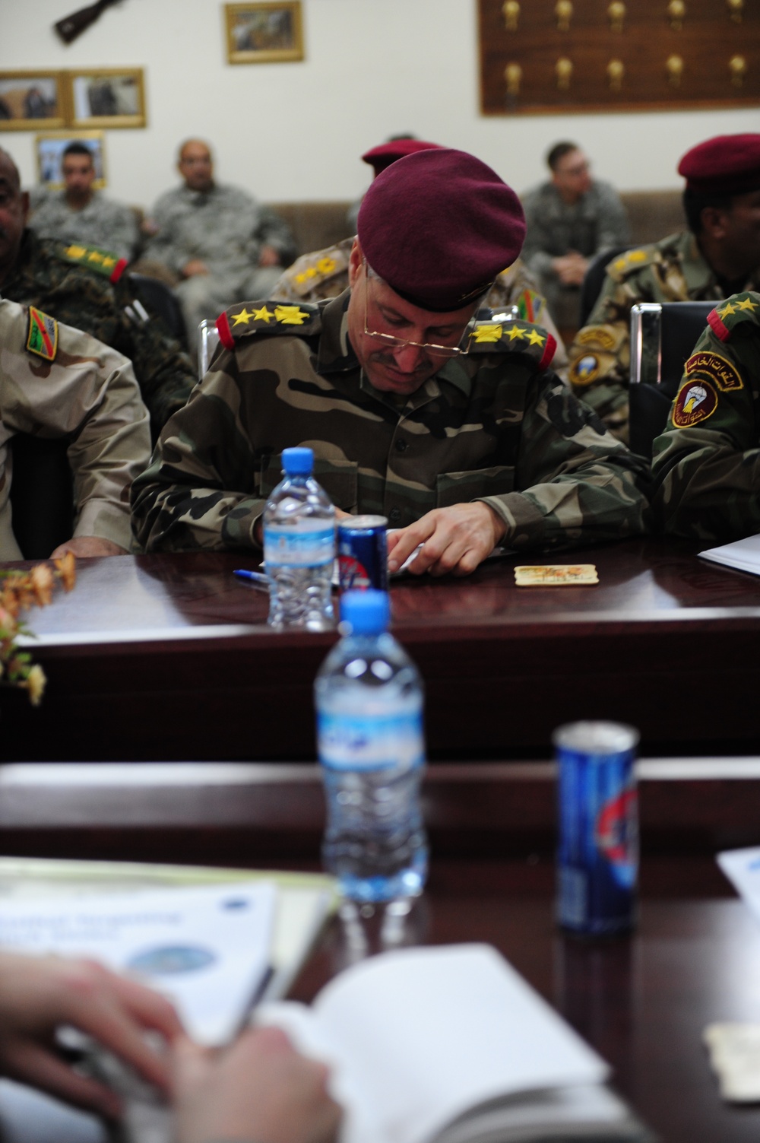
distant one of the plastic water bottle at (372, 757), the eyeglasses at (417, 345):
the eyeglasses
the blue energy drink can at (596, 827) range from camera:
1.26 m
the camouflage sleeve at (200, 474) camera range:
2.12 m
larger camera distance the camouflage uniform jacket at (384, 441) or the spot at (327, 867):
the camouflage uniform jacket at (384, 441)
direct distance the spot at (387, 301)–the camouflage sleeve at (200, 474):
0.31 m
lens-to-spot at (151, 951) distance:
1.26 m
the spot at (755, 173) to the spot at (387, 301) depth separation:
0.99 m
distance from the plastic water bottle at (372, 757) to the blue energy drink can at (596, 827):
0.17 m
